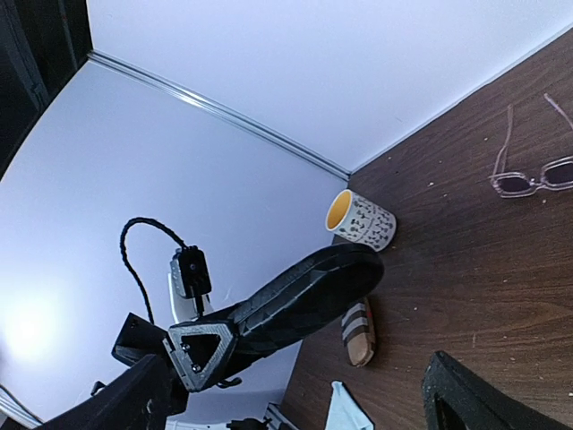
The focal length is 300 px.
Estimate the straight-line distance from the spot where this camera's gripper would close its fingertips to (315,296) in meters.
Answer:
0.092

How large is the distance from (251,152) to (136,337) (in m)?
0.673

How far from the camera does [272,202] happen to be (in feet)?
2.849

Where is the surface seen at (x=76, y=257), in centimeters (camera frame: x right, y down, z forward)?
(-53.2, 11.1, 61.9)

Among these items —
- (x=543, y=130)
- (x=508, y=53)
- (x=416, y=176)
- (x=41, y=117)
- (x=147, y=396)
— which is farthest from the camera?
(x=41, y=117)

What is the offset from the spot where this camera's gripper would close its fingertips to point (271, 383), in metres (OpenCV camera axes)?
(-0.052, 0.399, 0.627)

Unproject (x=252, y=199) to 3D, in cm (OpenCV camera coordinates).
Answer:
(-10.9, -3.8, 84.7)

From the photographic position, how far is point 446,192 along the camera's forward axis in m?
0.486

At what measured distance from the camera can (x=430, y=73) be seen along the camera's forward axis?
0.535 meters

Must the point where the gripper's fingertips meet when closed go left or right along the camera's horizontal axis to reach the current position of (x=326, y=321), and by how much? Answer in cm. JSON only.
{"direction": "right", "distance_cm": 2.3}

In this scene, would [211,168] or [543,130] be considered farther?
[211,168]

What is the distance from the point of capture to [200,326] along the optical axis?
9.25 inches

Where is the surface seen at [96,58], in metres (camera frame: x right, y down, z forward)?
(-0.617, -0.489, 0.741)

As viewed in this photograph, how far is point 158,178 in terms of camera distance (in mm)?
758

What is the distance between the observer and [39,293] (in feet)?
1.816

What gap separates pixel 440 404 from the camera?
7.9cm

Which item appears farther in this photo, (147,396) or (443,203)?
(443,203)

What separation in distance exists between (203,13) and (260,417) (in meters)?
1.017

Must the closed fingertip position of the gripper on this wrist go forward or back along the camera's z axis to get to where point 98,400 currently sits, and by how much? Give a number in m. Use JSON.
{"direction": "back", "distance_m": 0.034}

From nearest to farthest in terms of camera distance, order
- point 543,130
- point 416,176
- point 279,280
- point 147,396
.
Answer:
point 147,396
point 279,280
point 543,130
point 416,176

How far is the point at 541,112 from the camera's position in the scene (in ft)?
1.071

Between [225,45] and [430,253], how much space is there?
0.646 metres

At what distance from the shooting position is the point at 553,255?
253 mm

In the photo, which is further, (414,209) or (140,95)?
(140,95)

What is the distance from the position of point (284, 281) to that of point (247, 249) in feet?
2.048

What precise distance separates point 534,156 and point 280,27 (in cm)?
54.0

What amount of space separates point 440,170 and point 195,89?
714mm
